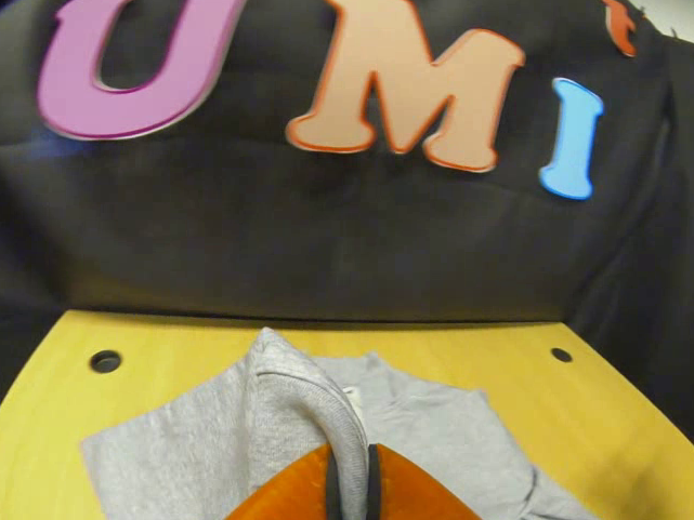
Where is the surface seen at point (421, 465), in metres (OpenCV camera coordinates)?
(0.080, 0.249, 0.305)

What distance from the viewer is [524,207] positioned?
1.739ft

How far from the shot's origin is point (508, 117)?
1.477ft

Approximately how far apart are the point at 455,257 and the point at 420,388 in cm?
25.0

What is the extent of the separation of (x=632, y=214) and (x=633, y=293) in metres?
0.225

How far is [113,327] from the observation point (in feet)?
1.528

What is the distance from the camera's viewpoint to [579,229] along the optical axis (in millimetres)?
574

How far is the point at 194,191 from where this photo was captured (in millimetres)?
425

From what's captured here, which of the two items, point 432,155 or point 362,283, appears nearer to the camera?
point 432,155

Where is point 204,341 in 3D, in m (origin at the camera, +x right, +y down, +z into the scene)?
(-0.219, 0.134, 0.482)

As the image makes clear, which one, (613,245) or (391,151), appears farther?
(613,245)

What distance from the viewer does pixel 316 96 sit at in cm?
39.2

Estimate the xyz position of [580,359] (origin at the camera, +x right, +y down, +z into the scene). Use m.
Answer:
(0.482, 0.216, 0.566)

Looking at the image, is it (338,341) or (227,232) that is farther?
(338,341)

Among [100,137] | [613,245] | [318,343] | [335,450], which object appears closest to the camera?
[335,450]

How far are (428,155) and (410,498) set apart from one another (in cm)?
46.7

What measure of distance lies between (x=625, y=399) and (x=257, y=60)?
0.854 metres

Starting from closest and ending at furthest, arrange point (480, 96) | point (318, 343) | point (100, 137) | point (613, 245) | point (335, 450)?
1. point (335, 450)
2. point (100, 137)
3. point (480, 96)
4. point (318, 343)
5. point (613, 245)

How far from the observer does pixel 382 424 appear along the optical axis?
359mm

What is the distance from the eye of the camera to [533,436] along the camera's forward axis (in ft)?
1.193

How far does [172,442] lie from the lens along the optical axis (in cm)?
27.2

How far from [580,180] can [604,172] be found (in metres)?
0.076

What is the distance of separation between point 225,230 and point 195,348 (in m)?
0.200
